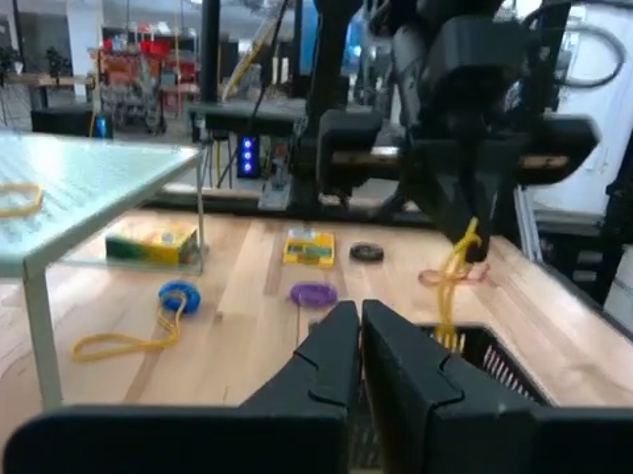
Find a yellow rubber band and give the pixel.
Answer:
[459,258]

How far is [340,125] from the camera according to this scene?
0.898ft

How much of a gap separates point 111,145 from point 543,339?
1.696 feet

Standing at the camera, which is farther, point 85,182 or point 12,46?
point 12,46

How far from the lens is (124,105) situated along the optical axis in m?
3.941

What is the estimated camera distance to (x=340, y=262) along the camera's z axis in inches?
24.09

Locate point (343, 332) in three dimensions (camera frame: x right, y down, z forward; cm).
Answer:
(0.5, 1.9, 8.4)

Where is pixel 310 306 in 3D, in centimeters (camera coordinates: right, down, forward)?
(-0.7, 7.9, 48.7)

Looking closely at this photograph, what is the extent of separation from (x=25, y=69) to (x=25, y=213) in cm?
473.0

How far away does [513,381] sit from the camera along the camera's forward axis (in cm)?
31.4

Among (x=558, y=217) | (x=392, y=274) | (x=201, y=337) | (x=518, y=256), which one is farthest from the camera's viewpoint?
(x=558, y=217)

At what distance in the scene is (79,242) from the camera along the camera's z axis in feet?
0.790

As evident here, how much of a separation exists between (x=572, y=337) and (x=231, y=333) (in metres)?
0.372

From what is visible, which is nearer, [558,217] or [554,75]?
[554,75]

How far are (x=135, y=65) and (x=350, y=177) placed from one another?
4149 mm

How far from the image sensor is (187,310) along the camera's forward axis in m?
0.454

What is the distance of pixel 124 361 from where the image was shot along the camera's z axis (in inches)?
14.46

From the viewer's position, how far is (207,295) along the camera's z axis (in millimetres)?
492
